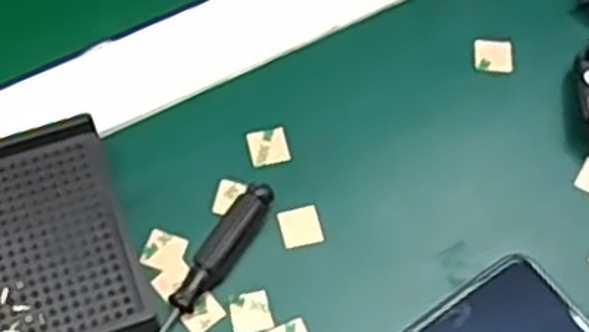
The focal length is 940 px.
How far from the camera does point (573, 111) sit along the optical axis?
0.402 metres

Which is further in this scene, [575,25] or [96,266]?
[575,25]

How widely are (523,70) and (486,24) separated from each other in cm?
2.8

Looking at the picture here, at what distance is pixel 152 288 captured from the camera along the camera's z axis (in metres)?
0.360

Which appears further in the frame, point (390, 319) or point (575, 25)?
point (575, 25)

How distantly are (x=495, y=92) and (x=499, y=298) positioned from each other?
99mm

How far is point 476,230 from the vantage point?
15.10 inches

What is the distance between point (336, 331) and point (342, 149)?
0.257ft

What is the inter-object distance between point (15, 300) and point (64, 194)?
0.152 ft

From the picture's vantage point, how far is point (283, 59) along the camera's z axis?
413 millimetres

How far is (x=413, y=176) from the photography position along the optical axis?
0.395 meters

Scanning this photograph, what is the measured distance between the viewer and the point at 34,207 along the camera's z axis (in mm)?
360

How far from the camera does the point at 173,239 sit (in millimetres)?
371

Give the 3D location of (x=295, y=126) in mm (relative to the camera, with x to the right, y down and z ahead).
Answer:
(0, -17, 398)

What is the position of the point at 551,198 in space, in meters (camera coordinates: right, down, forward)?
(0.104, 0.013, 0.391)

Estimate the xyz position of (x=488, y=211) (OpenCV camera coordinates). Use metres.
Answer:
(0.078, 0.019, 0.388)

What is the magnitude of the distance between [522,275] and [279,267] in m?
0.092

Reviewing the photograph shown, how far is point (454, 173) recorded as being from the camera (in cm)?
39.5

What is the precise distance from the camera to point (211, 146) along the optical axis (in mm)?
391

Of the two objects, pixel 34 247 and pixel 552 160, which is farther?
pixel 552 160

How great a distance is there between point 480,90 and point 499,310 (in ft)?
0.340
